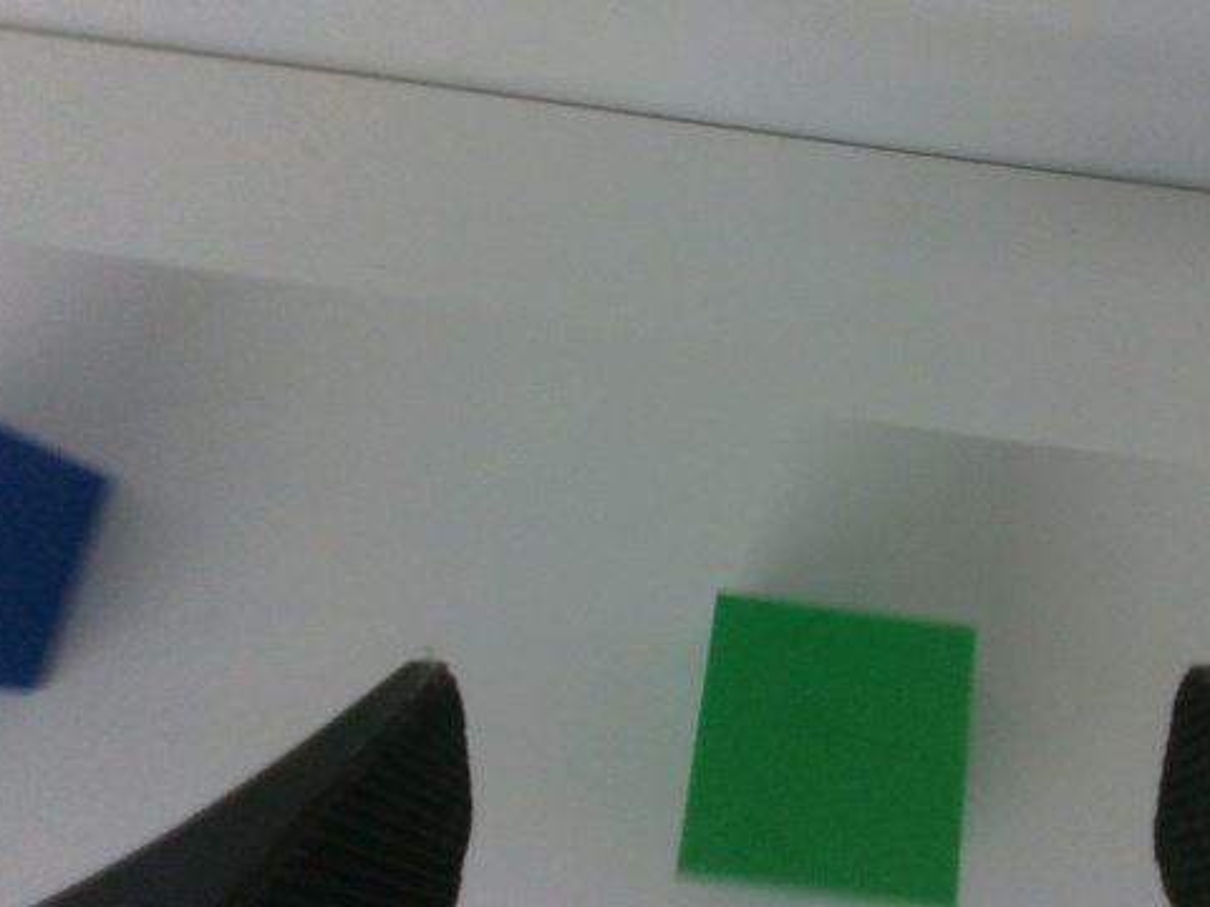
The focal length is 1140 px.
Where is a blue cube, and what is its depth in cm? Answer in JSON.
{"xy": [13, 555], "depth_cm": 23.9}
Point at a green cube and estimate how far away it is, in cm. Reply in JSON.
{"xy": [830, 747], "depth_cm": 21.3}
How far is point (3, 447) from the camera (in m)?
0.23
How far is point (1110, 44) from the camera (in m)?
0.26
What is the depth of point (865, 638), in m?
0.22
